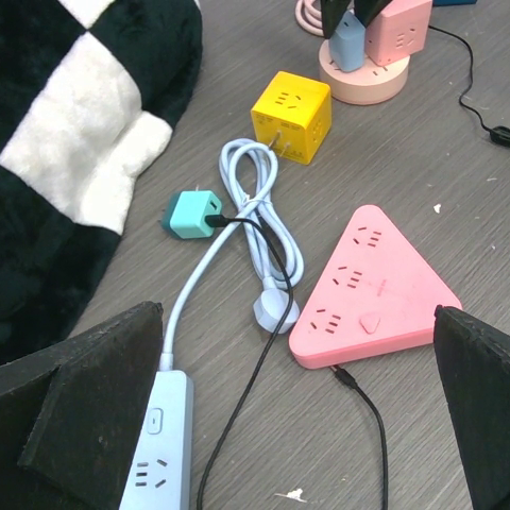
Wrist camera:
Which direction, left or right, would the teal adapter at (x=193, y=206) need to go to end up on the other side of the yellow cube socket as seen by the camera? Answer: Right.
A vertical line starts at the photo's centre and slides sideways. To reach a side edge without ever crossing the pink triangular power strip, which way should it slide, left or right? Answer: Left.
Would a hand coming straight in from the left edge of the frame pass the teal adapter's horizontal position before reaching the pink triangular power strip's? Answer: Yes.
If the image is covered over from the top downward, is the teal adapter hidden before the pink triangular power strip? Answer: Yes.
